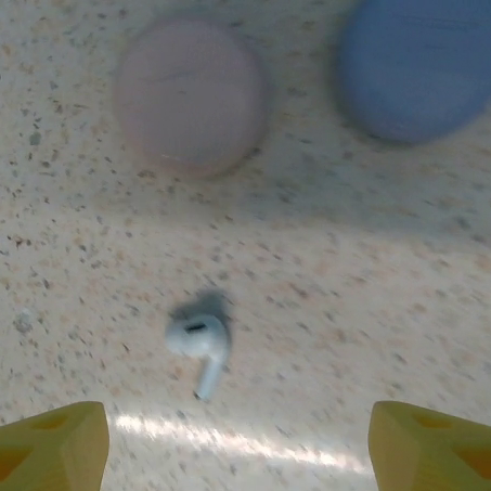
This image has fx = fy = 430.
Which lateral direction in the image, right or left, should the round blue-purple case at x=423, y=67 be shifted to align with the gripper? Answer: left
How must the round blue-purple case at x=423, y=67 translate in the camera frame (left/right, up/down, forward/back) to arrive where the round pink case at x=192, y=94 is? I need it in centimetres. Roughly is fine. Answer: left by 7 centimeters / down by 0 centimeters / forward by 1 centimeter
